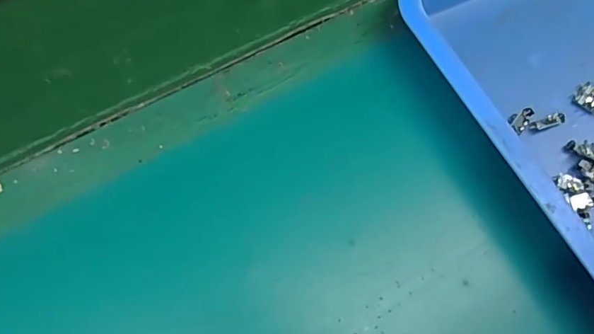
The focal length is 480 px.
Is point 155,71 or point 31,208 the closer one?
point 31,208

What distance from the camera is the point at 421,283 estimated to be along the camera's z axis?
11.82 inches

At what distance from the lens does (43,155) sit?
0.326 meters

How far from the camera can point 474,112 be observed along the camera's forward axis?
31.5 centimetres

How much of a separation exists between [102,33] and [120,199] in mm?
139

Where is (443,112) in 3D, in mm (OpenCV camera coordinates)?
(101, -37, 330)

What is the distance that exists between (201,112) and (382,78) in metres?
0.133

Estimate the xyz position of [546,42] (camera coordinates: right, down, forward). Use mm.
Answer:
(203, -100, 388)

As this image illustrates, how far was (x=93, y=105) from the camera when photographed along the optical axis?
34.5 centimetres

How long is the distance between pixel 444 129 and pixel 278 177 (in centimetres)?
11.9

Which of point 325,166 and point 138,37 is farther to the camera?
point 138,37

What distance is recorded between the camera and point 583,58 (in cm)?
37.8

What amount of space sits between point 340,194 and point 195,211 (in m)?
0.096

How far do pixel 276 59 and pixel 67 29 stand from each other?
158 millimetres

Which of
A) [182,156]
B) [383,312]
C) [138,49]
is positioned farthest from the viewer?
[138,49]

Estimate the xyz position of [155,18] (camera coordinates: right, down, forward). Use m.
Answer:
(-0.110, -0.115, 0.378)

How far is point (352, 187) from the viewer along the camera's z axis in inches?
12.69

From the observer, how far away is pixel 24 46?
0.360 m

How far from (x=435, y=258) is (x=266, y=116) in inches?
5.96

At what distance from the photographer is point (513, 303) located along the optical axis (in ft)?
0.978

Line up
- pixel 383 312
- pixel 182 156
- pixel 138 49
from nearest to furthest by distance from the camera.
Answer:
pixel 383 312
pixel 182 156
pixel 138 49

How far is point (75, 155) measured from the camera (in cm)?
32.5
